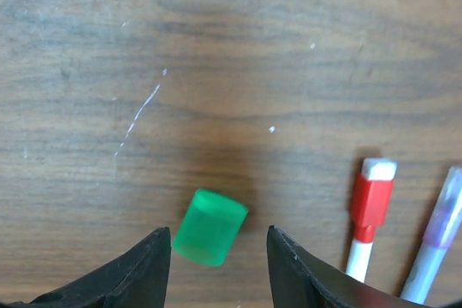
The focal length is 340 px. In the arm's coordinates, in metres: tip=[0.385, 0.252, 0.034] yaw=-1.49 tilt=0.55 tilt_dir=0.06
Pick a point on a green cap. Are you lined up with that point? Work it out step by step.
Green cap: at (215, 216)
Spot straight below the gripper: (217, 226)
Error right in the image: about -0.002 m
Error up in the image: about 0.005 m
Image right, in the arm's axes = (cos(yaw), sin(yaw)) = (cos(-1.49), sin(-1.49)) = (0.081, -0.997)
Image up, in the arm's axes = (-sin(yaw), cos(yaw)) = (0.997, 0.081)
Move = error right * image right + error up * image up = -0.002 * (0.081, -0.997) + 0.005 * (0.997, 0.081) = (0.005, 0.002) m
Goal = tip + move = (0.385, 0.252) + (0.005, 0.002) = (0.390, 0.254) m
Distance to move = sqrt(0.005^2 + 0.002^2) = 0.005 m
Lined up (within 0.02 m)? 0.005 < 0.02, so yes
